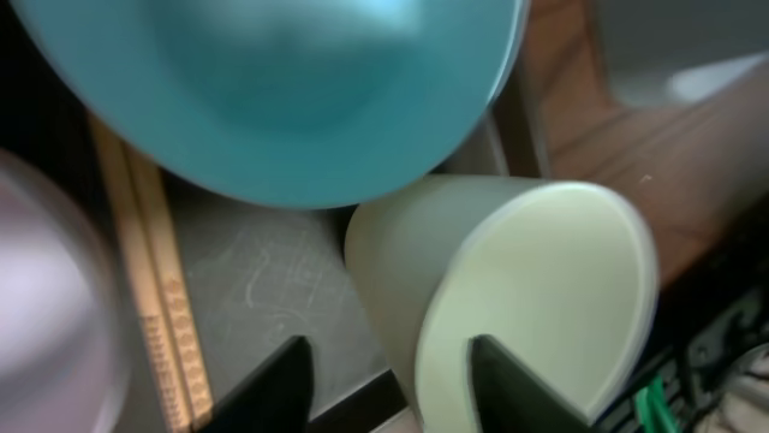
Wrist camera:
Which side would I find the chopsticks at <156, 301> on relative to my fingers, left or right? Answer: left
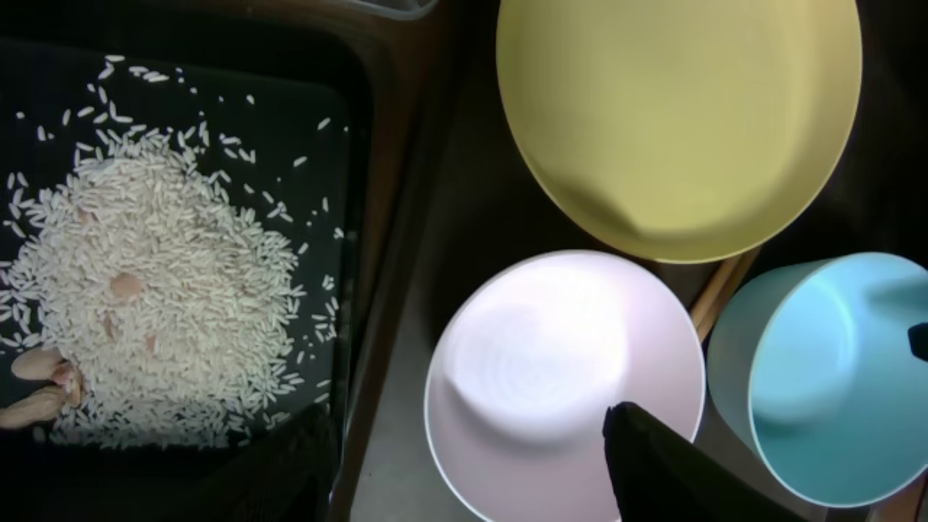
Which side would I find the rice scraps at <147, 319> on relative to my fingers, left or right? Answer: left
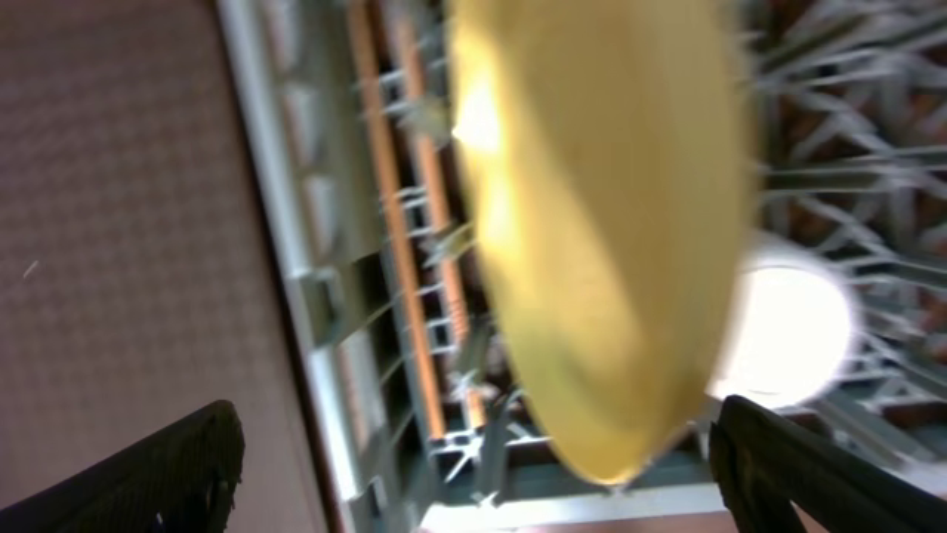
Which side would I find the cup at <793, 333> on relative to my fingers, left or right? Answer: right
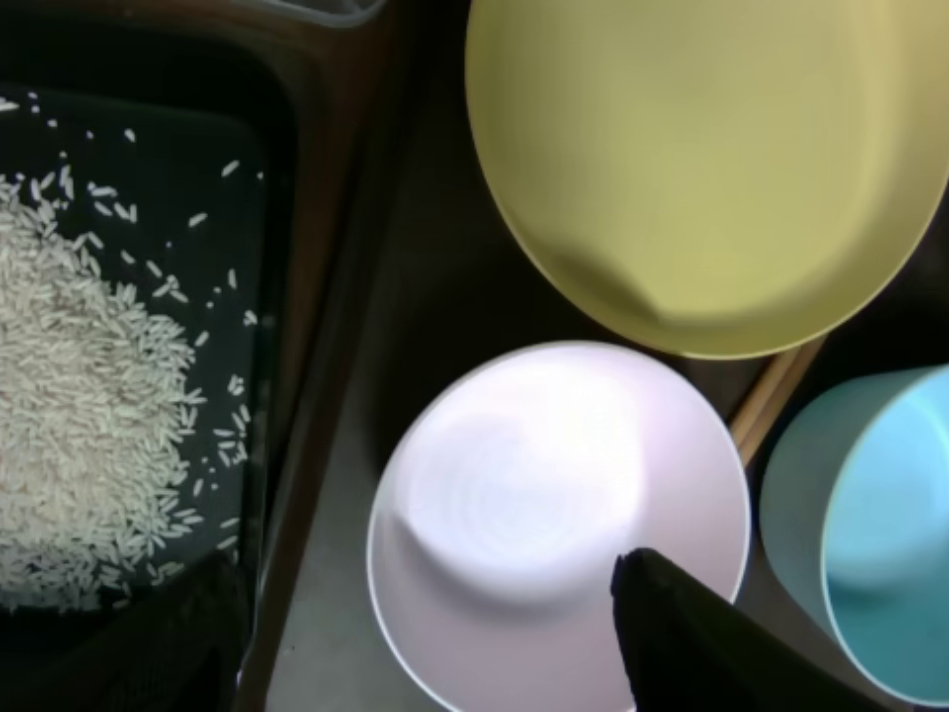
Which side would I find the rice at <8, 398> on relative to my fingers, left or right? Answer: left
